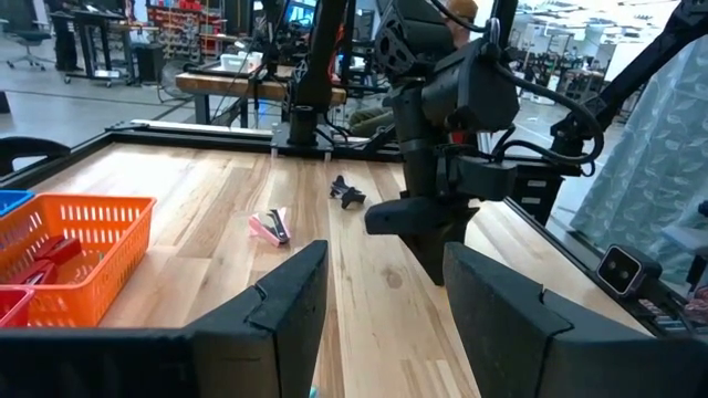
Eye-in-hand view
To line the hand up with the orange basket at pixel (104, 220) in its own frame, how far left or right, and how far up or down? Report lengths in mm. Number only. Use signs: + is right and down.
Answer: (-278, 91)
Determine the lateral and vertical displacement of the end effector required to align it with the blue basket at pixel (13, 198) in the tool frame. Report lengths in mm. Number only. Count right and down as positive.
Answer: (-347, 60)
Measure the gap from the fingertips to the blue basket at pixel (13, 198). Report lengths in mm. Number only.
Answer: 421
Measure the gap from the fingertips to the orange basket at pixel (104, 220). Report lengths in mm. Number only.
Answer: 384
